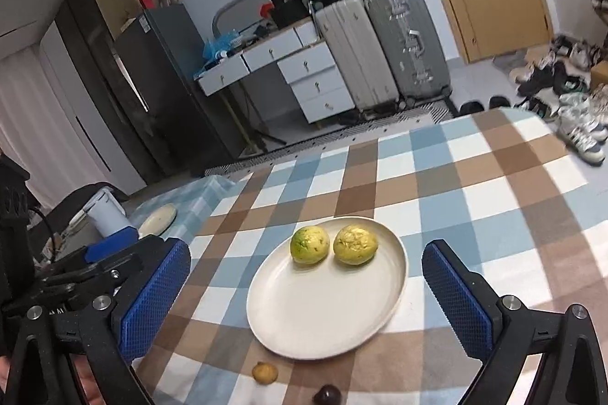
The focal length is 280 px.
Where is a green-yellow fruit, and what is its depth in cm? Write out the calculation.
Pixel: (309, 244)
Endpoints: (309, 225), (309, 266)
Span in pixels = 266 − 225 = 41 px
Physical span ≈ 5.6 cm
Distance from the camera = focal length × physical span / span in pixels = 280 × 5.6 / 41 = 38.2 cm
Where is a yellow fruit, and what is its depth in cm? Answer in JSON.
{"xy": [355, 244], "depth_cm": 32.2}
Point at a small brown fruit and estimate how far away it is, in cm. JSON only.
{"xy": [264, 372], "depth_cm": 23.9}
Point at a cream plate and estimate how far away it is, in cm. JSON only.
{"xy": [316, 311], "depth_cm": 30.6}
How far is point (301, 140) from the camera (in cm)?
221.9
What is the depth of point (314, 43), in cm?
178.9
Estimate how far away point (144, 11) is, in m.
1.84
